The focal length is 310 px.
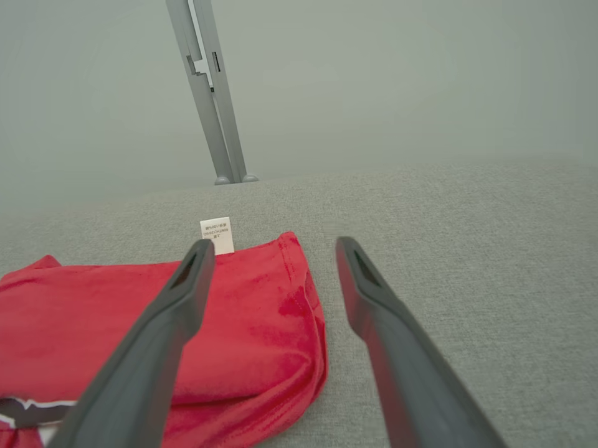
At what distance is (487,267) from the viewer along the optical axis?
249 mm

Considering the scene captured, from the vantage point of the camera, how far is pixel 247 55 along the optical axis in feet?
1.880

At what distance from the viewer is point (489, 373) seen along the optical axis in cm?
18.5

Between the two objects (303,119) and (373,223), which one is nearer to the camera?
(373,223)

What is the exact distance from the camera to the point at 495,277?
24.1cm

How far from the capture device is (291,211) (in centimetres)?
33.5

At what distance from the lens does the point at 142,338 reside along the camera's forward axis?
0.065 meters

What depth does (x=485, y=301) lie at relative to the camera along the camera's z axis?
0.736 feet

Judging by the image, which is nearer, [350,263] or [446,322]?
[350,263]

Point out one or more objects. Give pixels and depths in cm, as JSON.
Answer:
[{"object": "metal post", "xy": [210, 113], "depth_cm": 64.2}]

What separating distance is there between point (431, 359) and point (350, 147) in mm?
648

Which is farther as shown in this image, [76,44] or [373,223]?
[76,44]

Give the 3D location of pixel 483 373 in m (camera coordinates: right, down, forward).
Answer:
(0.105, 0.085, 0.185)

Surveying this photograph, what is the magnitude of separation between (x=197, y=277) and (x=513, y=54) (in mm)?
723

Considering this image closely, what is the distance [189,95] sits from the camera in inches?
24.37

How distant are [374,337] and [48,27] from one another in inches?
31.44

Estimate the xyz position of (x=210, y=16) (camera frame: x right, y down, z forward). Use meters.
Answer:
(-0.160, -0.378, 0.536)

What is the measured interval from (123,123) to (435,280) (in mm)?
695
